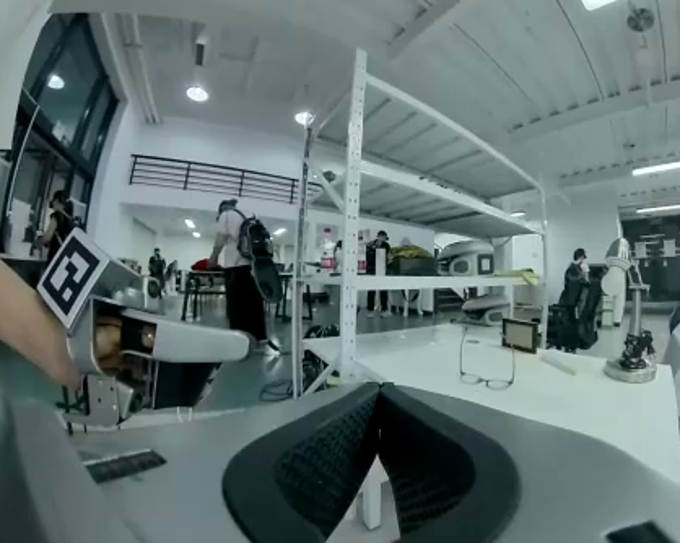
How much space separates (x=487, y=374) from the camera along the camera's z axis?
0.57 m

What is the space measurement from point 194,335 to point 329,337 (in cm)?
128.4

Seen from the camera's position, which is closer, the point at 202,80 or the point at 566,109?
the point at 566,109

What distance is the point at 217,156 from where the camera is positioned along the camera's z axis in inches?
223.27

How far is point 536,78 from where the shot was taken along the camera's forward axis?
1.47 meters

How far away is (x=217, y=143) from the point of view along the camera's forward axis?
5585mm

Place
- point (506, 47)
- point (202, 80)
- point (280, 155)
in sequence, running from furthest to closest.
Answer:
point (280, 155) > point (202, 80) > point (506, 47)

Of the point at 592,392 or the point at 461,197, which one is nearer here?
the point at 592,392

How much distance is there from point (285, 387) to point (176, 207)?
19.833 ft

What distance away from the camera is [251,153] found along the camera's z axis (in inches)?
233.82

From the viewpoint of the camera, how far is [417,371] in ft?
2.10

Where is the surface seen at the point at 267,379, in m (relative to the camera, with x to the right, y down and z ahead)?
(-0.521, 0.756, 1.666)

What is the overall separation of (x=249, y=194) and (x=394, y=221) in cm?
561.7

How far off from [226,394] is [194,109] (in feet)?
18.86

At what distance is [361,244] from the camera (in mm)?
1374

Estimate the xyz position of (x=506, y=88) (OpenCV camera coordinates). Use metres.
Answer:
(1.603, -1.852, 1.726)

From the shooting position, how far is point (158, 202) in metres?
5.48

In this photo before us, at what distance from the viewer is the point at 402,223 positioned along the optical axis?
5.508 ft

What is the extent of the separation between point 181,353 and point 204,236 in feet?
22.50

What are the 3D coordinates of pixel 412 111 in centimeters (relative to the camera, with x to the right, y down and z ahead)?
(33.6, -79.7, 103.7)

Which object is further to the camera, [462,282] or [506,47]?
[506,47]

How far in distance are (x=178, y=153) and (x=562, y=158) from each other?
799.6 cm

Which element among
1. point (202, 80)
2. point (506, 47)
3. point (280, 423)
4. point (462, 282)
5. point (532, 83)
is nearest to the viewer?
point (280, 423)
